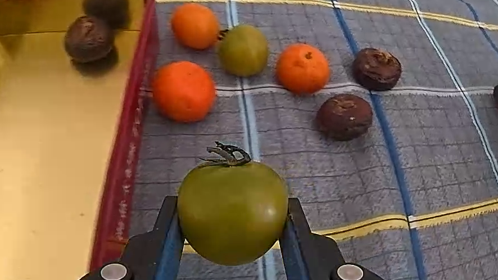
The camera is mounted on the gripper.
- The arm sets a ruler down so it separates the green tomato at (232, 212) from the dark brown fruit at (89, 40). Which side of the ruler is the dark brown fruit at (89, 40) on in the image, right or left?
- left
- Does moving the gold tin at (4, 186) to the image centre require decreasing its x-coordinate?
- no
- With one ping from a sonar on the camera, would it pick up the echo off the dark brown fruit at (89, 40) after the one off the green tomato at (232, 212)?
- yes
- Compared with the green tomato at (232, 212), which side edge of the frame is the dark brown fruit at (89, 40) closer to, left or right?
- left
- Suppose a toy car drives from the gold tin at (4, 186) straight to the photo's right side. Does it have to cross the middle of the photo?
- yes
